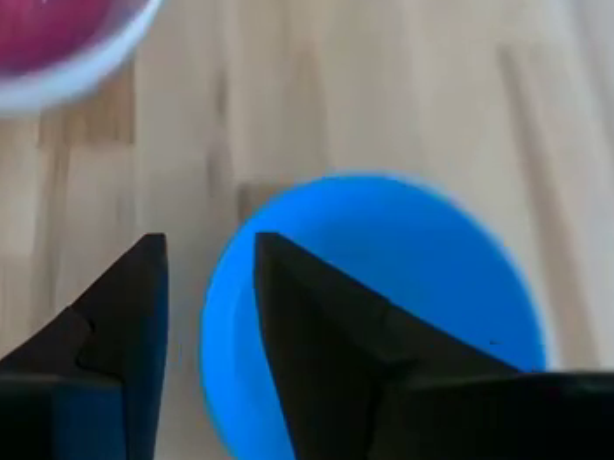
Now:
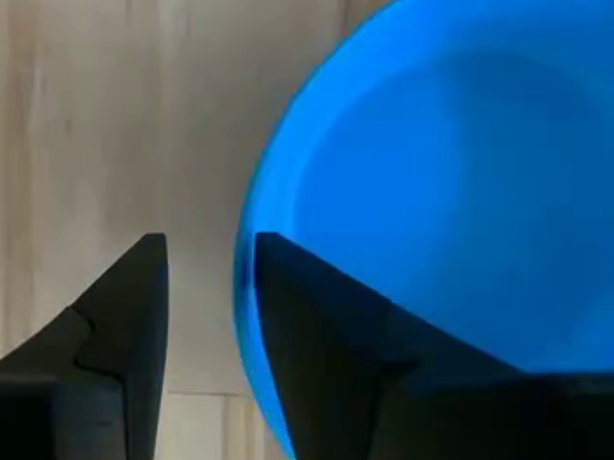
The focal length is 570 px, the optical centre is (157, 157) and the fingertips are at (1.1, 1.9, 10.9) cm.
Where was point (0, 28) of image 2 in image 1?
[41, 229]
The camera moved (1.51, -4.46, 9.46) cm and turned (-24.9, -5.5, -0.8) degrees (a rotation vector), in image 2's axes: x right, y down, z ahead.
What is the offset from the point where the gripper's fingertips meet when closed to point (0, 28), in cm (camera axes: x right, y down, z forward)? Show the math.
Same point in image 1: (41, 229)
Lens distortion: small
Corrected for the turn = (41, 229) rotated by (24.9, 5.5, 0.8) degrees = (95, -26)
Disparity in x = 95 - 0 = 95 px
Pixels from centre = 95 - 157 = -62 px
Depth = (focal length · move right - pixels from centre · move ahead) / disparity = (570 · 1.51 - (-62) · 9.46) / 95 = (860.7 - (-586.52)) / 95 = 1447.22 / 95 = 15.2 cm
Right of the camera = (x - centre x) · depth / focal length = (0 - 157) · 15.2 / 570 = -4.2 cm
Down from the camera = (y - centre y) · depth / focal length = (28 - 157) · 15.2 / 570 = -3.4 cm
From the fingertips = (right, down, depth) - fingertips = (-4.2, -3.4, 15.2) - (1.1, 1.9, 10.9) = (-5.3, -5.3, 4.3) cm
Between the fingers? no
